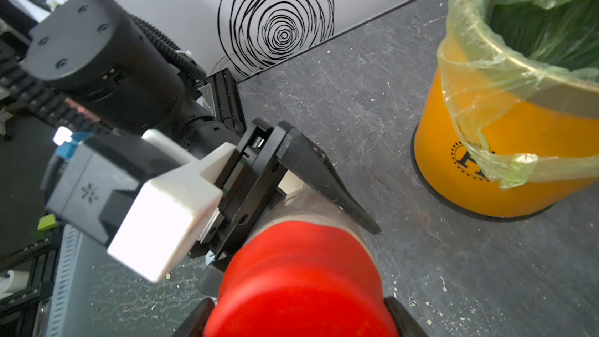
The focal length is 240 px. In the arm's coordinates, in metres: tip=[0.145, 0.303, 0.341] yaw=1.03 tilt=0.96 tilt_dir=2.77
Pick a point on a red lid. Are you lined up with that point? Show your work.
Red lid: pixel (302, 328)
Where the gripper would land if it went straight down: (300, 309)
Gap right in the picture ≈ 0.006 m
Gap up in the picture ≈ -0.004 m
Picture right, in the arm's axes = (cos(yaw), sin(yaw)) = (cos(1.03), sin(1.03)) = (0.515, 0.857)
Picture up, in the arm's axes = (-sin(yaw), cos(yaw)) = (-0.857, 0.515)
Move = gap right × picture right + gap up × picture up = 0.006 × (0.515, 0.857) + (-0.004) × (-0.857, 0.515) = (0.007, 0.003) m
New position = tip + move = (0.145, 0.303) + (0.007, 0.003) = (0.152, 0.306) m
Length of the move = √(0.007² + 0.003²) = 0.008 m
Lined up (within 0.02 m)? 0.008 < 0.02, so yes
